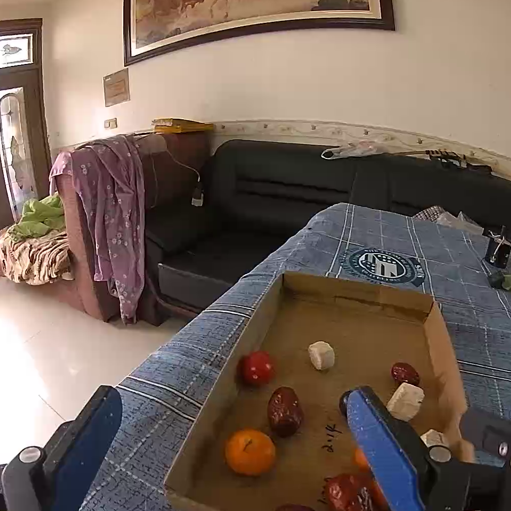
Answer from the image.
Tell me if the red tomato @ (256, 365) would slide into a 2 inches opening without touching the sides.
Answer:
Yes
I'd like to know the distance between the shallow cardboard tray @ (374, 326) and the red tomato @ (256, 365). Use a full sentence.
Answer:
The direct distance between the shallow cardboard tray @ (374, 326) and the red tomato @ (256, 365) works out to 6.6 inches.
